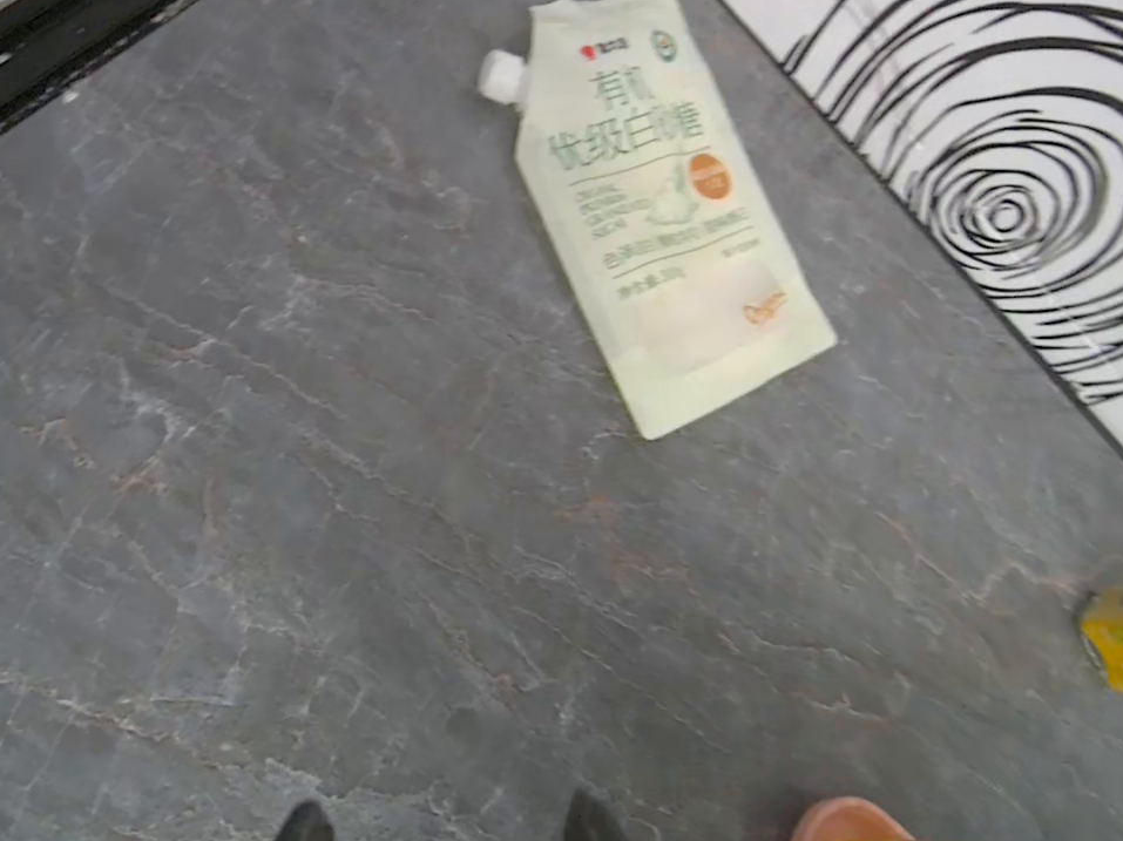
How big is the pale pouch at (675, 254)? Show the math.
Physical size ~ 20.4 cm
Endpoints: (558, 1), (741, 395)
Size in pixels = sqrt((741 - 558)**2 + (395 - 1)**2) = 434 px
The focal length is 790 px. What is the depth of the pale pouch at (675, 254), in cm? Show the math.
Depth = focal length * physical size / size in pixels = 790 * 20.4 / 434 = 37.1 cm
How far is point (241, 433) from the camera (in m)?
0.292
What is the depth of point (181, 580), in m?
0.271
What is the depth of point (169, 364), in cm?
28.8
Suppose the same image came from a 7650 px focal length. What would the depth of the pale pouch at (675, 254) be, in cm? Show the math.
Depth = focal length * physical size / size in pixels = 7650 * 20.4 / 434 = 359.6 cm
